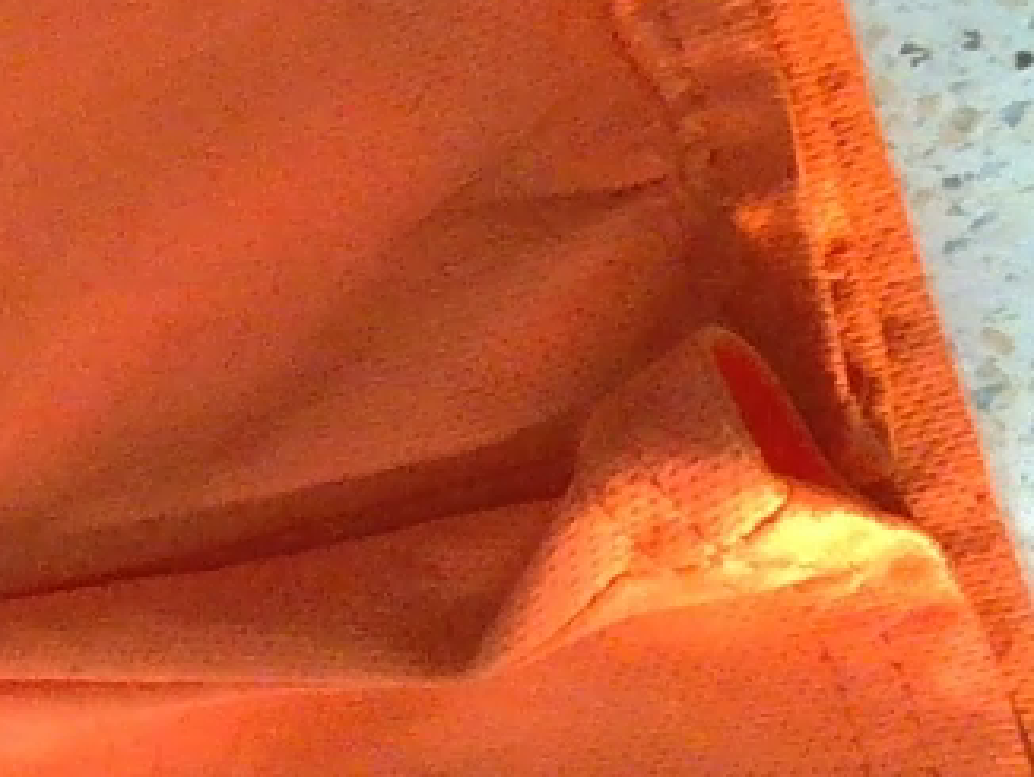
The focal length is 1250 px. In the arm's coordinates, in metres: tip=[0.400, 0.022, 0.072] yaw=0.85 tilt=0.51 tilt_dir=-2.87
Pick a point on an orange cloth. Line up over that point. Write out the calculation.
Orange cloth: pixel (77, 248)
Going straight down, the gripper lands at: (570, 564)
Gap right in the picture ~ -0.082 m
Gap up in the picture ~ 0.022 m
Picture right, in the arm's axes = (cos(yaw), sin(yaw)) = (cos(0.85), sin(0.85)) = (0.660, 0.751)
Picture up, in the arm's axes = (-sin(yaw), cos(yaw)) = (-0.751, 0.660)
Move = gap right * picture right + gap up * picture up = -0.082 * (0.660, 0.751) + 0.022 * (-0.751, 0.660) = (-0.071, -0.047) m
Target = tip + move = (0.400, 0.022) + (-0.071, -0.047) = (0.329, -0.025) m
Distance to move = sqrt((-0.071)**2 + (-0.047)**2) = 0.085 m
Lined up to begin with (within 0.02 m)? 0.085 >= 0.02, so no
